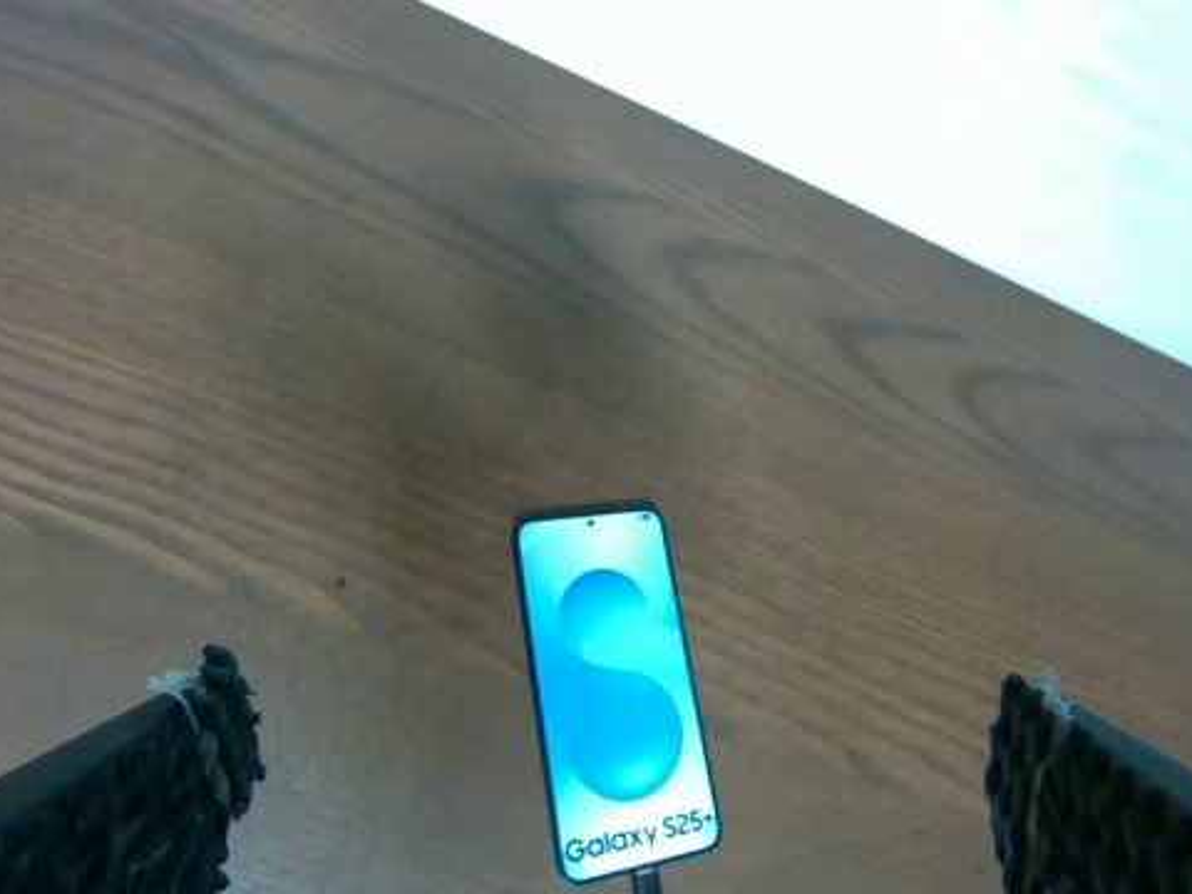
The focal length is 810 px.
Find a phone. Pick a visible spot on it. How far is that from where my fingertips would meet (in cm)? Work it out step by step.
Where the fingertips would meet: pixel (621, 733), depth ≈ 9.5 cm
Phone: pixel (632, 795), depth ≈ 35.1 cm
Forward = object depth − fingertip depth = 35.1 − 9.5 = 25.6 cm
Right of the fingertips ≈ 0.2 cm
Down from the fingertips ≈ 11.8 cm
Total distance = √(forward² + right² + down²) = √(25.6² + 0.2² + 11.8²) = 28.2 cm
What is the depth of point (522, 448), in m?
0.40
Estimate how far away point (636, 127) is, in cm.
49.6
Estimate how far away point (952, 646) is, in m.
0.44
